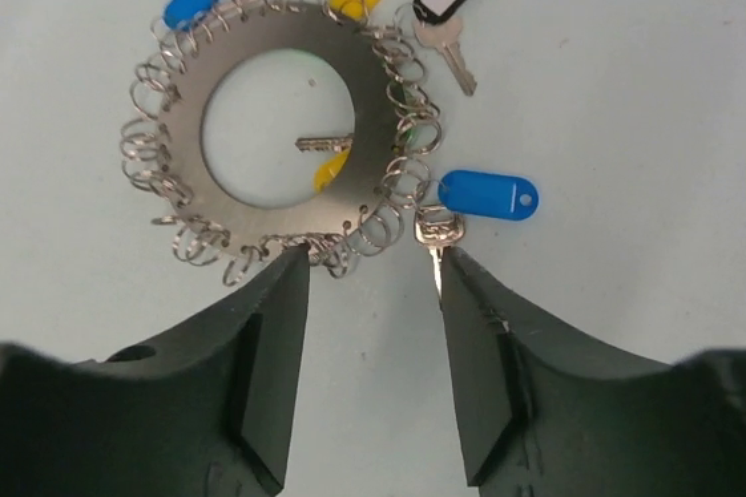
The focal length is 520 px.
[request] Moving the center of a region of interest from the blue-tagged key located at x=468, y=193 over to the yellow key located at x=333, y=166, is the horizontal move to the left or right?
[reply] Left
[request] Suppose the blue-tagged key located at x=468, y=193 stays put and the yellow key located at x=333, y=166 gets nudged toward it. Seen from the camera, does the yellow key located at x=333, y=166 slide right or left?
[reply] Right
